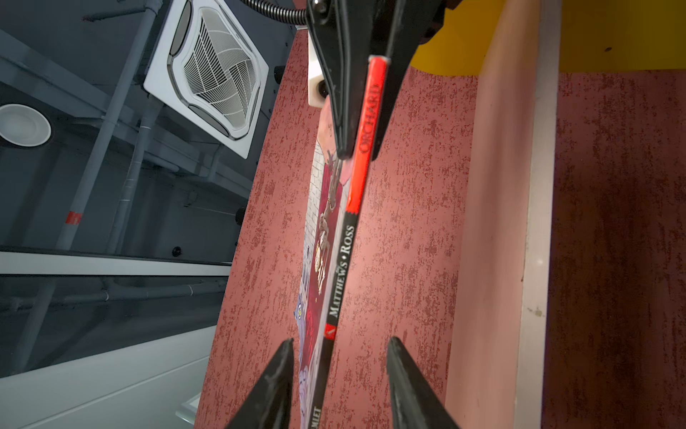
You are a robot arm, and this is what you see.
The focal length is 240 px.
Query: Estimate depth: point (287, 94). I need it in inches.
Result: Somewhere near 30in.
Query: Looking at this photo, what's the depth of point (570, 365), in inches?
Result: I'd estimate 17in.
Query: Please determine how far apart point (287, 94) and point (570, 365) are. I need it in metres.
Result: Around 0.89m.
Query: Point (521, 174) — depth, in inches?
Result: Point (521, 174) sits about 6in away.
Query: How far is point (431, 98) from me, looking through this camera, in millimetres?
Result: 619mm from the camera.
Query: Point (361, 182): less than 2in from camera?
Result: No
